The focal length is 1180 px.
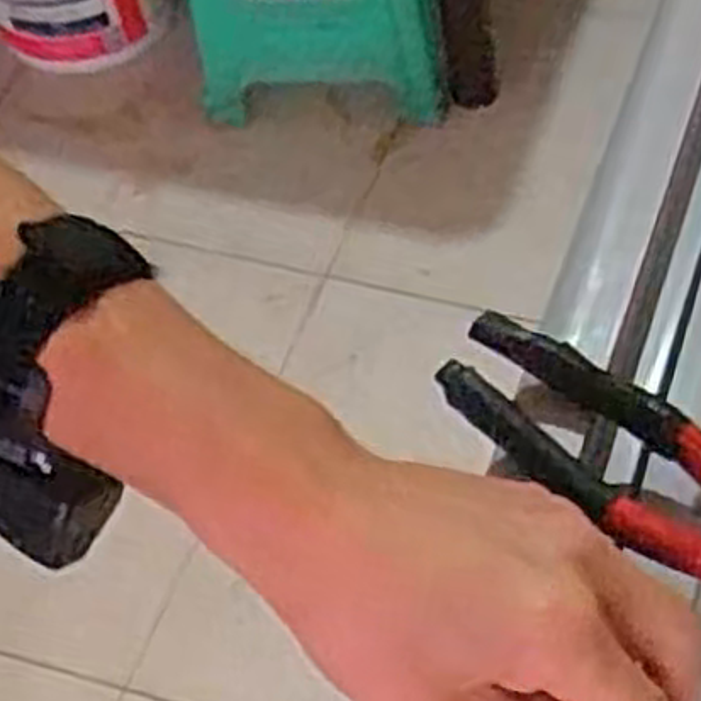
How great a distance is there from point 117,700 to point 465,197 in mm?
836

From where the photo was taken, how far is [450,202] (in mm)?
1696

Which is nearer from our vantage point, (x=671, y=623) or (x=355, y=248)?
(x=671, y=623)

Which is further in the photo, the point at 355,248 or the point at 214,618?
the point at 355,248

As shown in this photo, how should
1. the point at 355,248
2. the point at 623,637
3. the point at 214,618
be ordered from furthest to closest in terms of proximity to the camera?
the point at 355,248 > the point at 214,618 > the point at 623,637

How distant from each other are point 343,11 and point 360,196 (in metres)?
0.248

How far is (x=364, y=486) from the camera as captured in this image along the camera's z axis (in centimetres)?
34.3

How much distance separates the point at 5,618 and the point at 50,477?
1013 mm

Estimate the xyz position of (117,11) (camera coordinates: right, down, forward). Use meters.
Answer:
(-0.310, -0.459, 1.739)

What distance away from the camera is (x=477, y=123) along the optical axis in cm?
166.0

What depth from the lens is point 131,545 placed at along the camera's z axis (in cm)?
131.0

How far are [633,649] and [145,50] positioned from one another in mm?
1557

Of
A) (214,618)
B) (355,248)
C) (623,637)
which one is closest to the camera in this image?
(623,637)

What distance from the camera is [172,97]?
176.9cm

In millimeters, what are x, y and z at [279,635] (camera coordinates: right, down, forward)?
(-74, 302, 1237)

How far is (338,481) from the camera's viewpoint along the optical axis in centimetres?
34.1

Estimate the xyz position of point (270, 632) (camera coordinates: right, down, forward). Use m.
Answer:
(-0.084, 0.301, 1.247)

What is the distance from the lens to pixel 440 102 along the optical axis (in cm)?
166.2

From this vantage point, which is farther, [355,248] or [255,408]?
[355,248]

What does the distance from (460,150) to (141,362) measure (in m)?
1.386

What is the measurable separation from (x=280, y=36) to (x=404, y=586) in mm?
1434

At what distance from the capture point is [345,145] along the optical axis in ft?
5.600

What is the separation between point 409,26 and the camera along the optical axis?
1.617 metres
